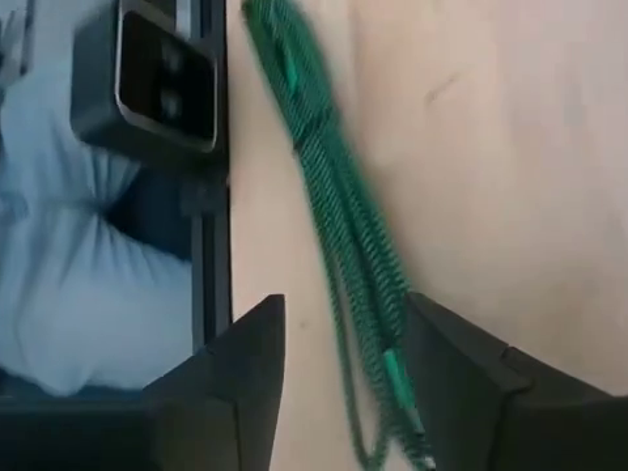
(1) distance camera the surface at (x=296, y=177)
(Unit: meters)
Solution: 0.151 meters
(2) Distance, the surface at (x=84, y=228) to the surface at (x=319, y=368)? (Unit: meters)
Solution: 0.456 meters
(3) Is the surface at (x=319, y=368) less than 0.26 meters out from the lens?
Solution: Yep
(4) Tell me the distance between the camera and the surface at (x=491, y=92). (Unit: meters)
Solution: 0.124 meters
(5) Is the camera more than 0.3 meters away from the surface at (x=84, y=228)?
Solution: Yep
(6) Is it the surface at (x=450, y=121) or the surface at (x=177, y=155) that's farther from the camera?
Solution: The surface at (x=177, y=155)
